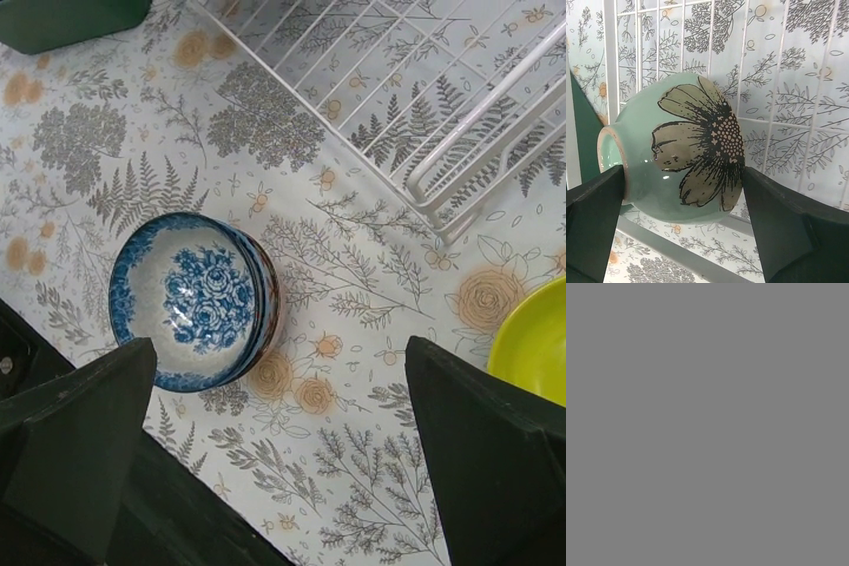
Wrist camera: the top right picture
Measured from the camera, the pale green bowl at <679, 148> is 12.8 centimetres away.
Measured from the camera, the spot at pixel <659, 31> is 24.6 centimetres away.
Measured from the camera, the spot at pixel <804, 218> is 7.4 centimetres away.
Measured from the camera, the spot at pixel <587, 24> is 29.8 centimetres away.
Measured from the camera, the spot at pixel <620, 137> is 13.2 centimetres away.
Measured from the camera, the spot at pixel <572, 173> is 20.4 centimetres away.
